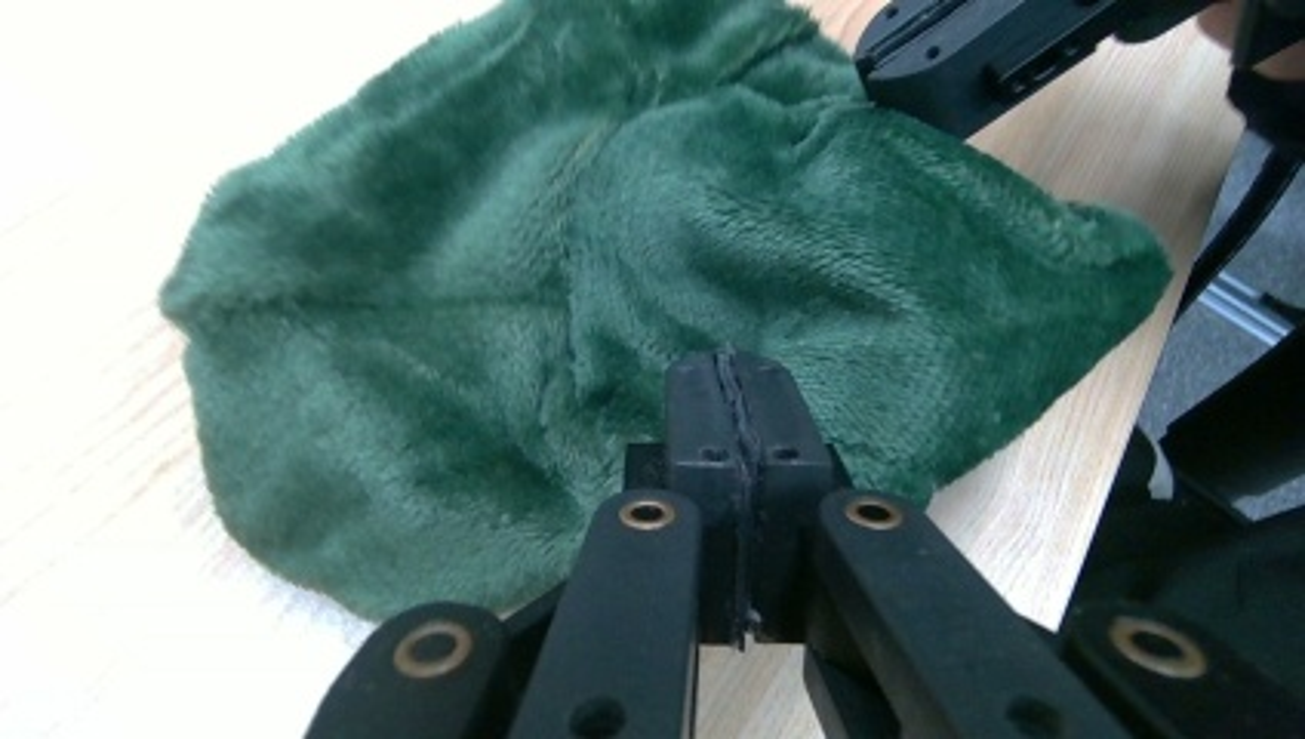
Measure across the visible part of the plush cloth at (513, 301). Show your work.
Physical size ~ 14.8 cm
Edges: (196, 384), (1010, 173)
Size in the image = sqrt((1010 - 196)**2 + (384 - 173)**2) = 841 px
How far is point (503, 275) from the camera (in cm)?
12.8
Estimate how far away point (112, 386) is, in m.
0.151
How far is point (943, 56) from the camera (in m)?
0.120
